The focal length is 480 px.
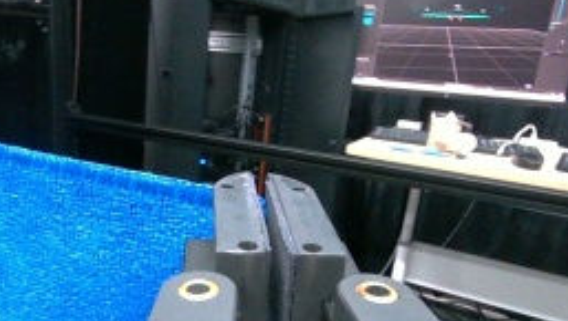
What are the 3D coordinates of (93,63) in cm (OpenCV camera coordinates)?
(-56.5, -29.0, 139.1)

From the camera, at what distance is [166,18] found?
1.529 metres

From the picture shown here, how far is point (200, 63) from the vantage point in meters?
1.512

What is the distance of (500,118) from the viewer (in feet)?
5.803

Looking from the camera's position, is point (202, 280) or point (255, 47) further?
point (255, 47)

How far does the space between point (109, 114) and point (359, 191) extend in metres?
1.055

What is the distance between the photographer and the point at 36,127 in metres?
1.366

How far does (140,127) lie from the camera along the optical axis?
126.6 cm

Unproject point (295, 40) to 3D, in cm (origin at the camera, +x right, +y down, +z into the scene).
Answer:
(3.7, -48.2, 201.9)

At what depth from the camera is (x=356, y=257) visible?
6.764ft

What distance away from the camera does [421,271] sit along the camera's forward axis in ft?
5.334

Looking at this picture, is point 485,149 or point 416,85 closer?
point 485,149

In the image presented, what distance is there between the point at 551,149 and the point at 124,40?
1.259 meters

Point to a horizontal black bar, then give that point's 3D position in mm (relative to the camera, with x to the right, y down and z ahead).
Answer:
(416, 171), at (270, 25, 1040)

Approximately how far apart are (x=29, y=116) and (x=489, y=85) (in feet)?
4.385

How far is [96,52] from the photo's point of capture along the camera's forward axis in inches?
54.86

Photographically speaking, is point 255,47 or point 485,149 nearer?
point 485,149

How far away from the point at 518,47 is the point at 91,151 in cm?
127.4
